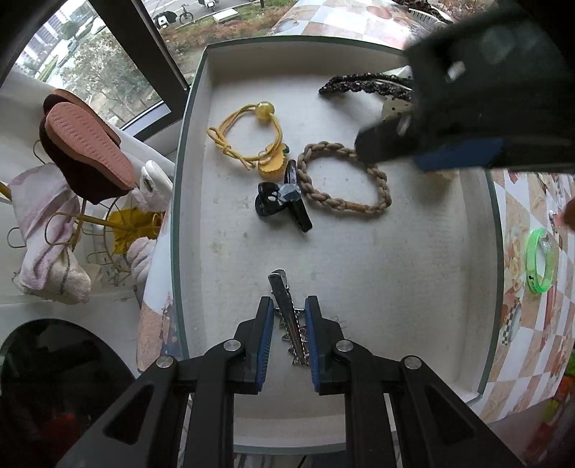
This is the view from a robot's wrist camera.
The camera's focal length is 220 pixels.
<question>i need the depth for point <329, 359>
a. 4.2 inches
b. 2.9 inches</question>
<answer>b</answer>
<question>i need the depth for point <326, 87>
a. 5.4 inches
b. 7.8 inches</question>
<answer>a</answer>
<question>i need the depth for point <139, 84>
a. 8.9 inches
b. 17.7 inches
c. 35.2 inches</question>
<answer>c</answer>
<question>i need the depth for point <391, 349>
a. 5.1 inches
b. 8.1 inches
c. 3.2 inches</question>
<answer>a</answer>
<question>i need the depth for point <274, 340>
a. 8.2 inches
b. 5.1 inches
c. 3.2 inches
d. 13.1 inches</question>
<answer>b</answer>
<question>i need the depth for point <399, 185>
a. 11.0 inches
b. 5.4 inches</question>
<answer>b</answer>
